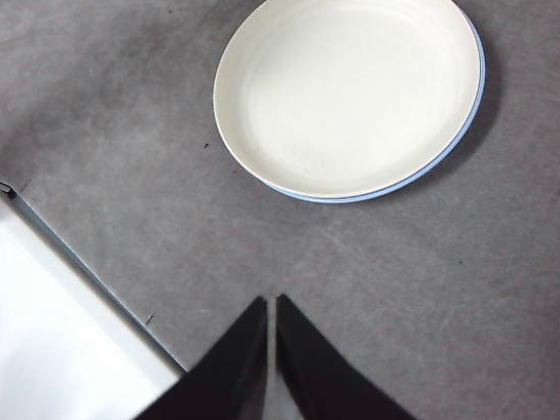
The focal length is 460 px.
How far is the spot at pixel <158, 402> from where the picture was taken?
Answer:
The depth is 7.5 cm.
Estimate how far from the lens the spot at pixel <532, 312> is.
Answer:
I'd estimate 28.7 cm.
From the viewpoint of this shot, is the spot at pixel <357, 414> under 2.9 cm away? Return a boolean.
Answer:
False
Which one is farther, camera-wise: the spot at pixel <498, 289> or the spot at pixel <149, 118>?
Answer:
I'd go with the spot at pixel <149, 118>.
